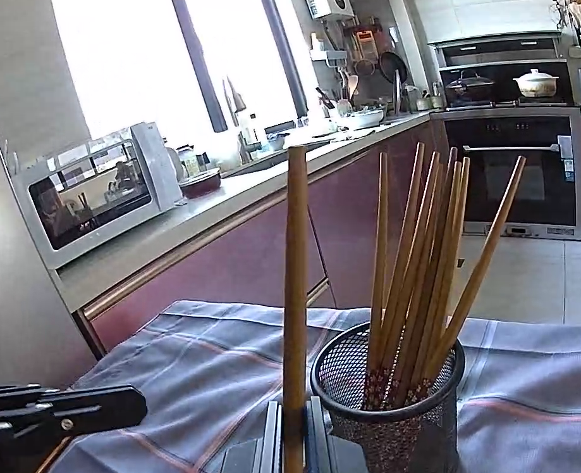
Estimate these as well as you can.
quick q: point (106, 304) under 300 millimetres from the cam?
no
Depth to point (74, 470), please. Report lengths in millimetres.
298 millimetres
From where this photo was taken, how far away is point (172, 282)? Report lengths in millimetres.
807 millimetres
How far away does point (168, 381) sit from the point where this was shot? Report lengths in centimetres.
41 centimetres
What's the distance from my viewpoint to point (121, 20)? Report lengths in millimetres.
1425 millimetres
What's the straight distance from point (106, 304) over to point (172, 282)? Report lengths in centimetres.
16 centimetres
